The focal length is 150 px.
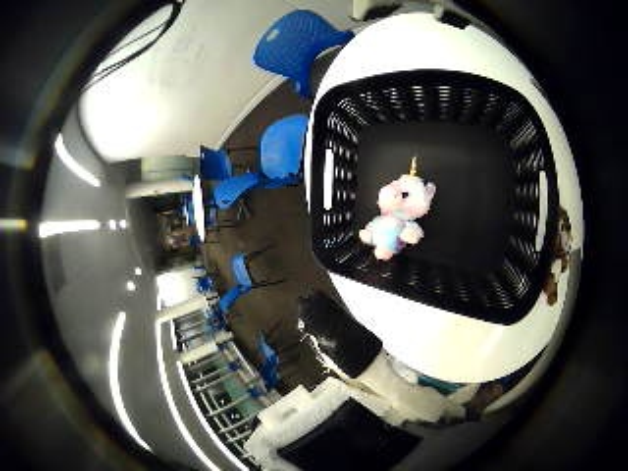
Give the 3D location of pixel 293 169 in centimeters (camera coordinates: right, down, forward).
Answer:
(-11.1, -37.5, 85.0)

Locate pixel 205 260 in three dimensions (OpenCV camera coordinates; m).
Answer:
(-4.489, 1.182, 5.341)

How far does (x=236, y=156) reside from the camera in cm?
241.9

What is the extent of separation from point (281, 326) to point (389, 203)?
8.999 feet

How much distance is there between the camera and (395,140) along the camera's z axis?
0.767ft

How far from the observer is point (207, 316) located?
4735 millimetres

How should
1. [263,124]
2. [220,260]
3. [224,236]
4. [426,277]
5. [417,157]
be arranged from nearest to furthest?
[426,277]
[417,157]
[263,124]
[224,236]
[220,260]

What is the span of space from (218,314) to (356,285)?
21.047 feet

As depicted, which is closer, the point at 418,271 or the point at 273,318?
the point at 418,271

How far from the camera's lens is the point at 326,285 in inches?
58.96

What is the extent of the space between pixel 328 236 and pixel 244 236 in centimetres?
259.5

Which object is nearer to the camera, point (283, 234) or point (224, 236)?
point (283, 234)

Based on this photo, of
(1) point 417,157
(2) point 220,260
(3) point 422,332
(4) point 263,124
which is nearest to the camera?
(1) point 417,157

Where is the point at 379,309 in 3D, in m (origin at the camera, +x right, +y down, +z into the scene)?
(0.165, 0.188, 0.316)

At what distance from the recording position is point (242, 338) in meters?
4.330

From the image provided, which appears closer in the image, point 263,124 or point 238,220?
point 263,124

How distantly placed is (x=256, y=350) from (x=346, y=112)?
17.970 feet

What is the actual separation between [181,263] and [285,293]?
581.0cm

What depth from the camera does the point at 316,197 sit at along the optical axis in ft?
0.783

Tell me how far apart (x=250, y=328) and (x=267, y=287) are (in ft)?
7.482

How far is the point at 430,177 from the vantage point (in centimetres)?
20.9

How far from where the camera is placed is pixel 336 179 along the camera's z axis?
0.265 meters

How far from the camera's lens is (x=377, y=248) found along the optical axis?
0.758ft
